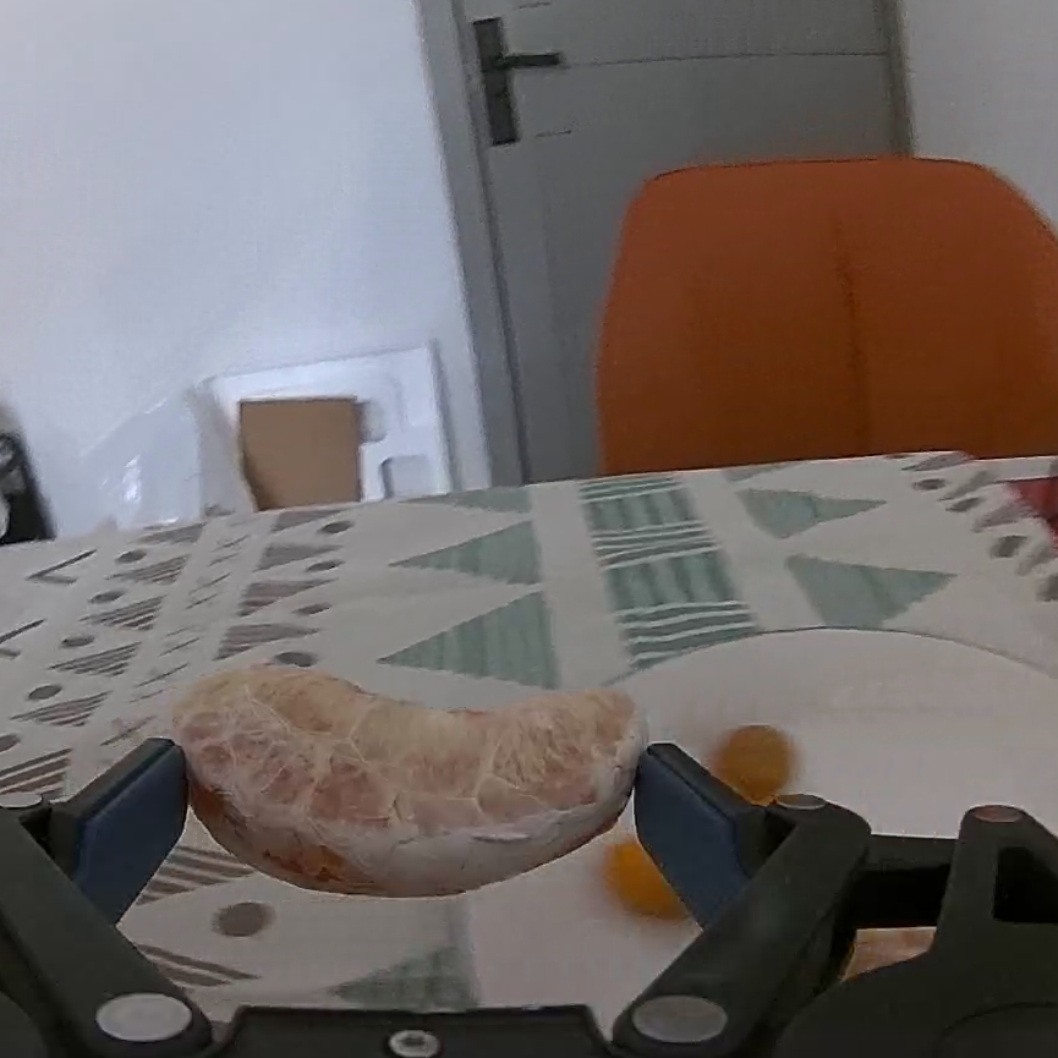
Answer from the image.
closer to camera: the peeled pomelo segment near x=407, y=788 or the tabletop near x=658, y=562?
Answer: The peeled pomelo segment
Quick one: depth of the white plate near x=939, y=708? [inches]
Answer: ~9.9 inches
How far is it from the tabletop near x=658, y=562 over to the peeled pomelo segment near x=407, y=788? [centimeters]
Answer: ~30.8 centimeters
